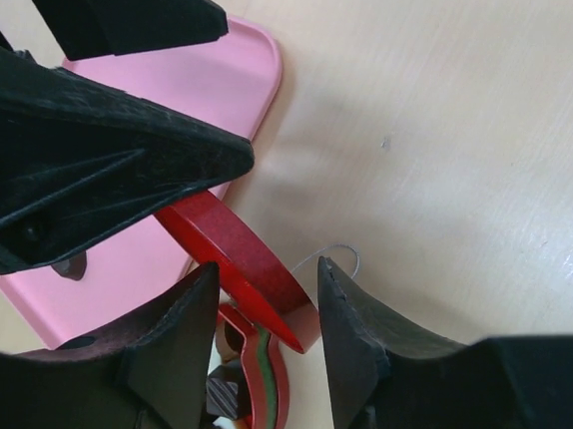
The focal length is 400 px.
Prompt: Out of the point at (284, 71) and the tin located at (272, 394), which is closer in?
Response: the tin located at (272, 394)

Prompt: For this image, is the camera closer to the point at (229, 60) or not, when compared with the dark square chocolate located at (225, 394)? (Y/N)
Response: N

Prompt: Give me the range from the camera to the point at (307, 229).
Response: around 24.8 cm

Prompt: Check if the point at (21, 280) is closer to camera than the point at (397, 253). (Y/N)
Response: N

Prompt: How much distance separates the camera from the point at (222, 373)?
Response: around 23.4 cm

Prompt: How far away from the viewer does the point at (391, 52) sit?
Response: around 23.5 cm

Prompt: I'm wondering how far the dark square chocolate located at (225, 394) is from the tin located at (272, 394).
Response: around 2.8 cm

